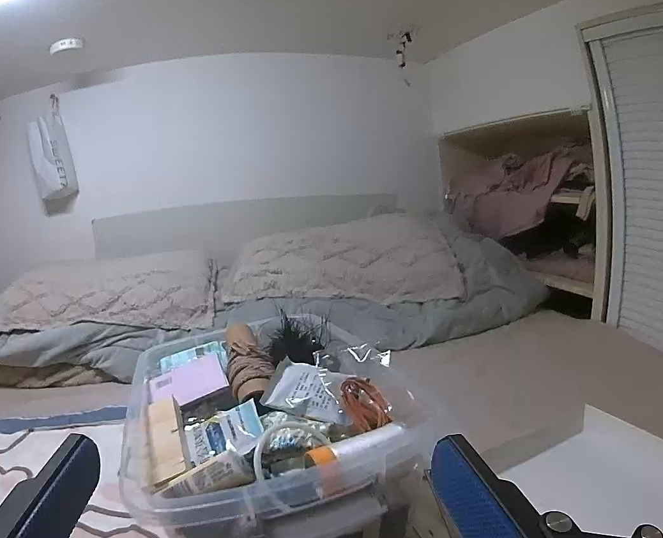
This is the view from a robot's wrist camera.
Which is closer to the camera if you compare the spot at pixel (214, 447) and the spot at pixel (260, 138)?
spot at pixel (214, 447)
How far off is the spot at pixel (263, 525) from whoever took this picture? [cm] A rough figure will do. Digits only.
22
The spot at pixel (107, 267) or the spot at pixel (233, 383): which one is nearer the camera?
spot at pixel (233, 383)
How far away does the spot at pixel (327, 197) sit from the point where this was shot? [cm] A rough figure will do. Digits only.
148
